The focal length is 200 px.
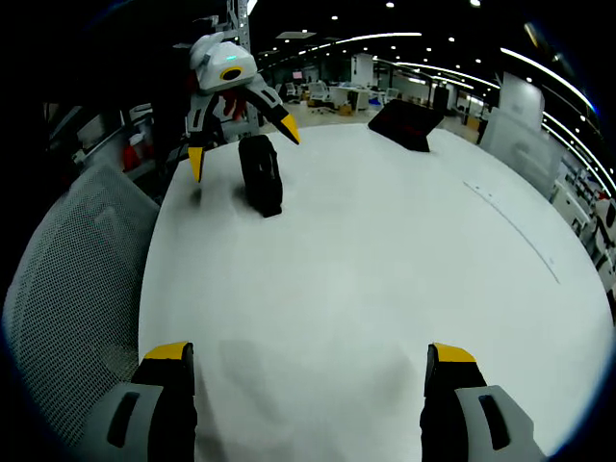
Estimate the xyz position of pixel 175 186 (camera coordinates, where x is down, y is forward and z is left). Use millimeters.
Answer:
(-125, 349, 282)

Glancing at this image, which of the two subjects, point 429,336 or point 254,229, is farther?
point 254,229

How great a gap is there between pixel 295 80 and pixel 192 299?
5928mm

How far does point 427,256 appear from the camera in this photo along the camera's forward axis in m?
0.197

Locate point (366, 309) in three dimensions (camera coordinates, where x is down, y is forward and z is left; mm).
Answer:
(54, 162, -48)

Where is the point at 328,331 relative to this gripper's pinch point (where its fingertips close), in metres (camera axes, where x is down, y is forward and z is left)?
(0.006, 0.026, -0.011)

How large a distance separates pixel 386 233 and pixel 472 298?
0.124 metres

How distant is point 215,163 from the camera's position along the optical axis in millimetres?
404

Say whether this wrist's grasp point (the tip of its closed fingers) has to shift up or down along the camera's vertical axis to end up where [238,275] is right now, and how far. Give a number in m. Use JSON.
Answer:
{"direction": "up", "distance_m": 0.032}

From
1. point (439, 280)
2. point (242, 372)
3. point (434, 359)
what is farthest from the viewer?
point (439, 280)

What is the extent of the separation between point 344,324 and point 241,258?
0.123 metres

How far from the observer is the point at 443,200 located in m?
0.270

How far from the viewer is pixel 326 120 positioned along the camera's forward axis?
10.374 ft

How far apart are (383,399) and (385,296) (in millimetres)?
90

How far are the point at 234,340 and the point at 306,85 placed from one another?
539.5 cm

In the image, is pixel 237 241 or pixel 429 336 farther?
pixel 237 241

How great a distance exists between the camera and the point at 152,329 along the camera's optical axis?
0.145 metres

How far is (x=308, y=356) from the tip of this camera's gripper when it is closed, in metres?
0.026

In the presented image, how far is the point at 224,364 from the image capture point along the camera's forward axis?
131 millimetres

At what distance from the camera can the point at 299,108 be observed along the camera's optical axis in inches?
159.19

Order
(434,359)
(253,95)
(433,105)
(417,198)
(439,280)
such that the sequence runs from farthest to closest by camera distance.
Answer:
(433,105), (417,198), (253,95), (439,280), (434,359)

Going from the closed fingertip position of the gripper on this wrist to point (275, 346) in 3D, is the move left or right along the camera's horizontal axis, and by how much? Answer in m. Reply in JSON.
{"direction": "left", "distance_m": 0.031}

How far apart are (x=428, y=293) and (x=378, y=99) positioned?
16.739 ft

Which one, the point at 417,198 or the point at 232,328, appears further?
the point at 417,198

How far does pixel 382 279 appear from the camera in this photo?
18.2 cm

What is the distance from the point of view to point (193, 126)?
0.207 m

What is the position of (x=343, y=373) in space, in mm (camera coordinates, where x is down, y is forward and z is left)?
(94, 127, -24)
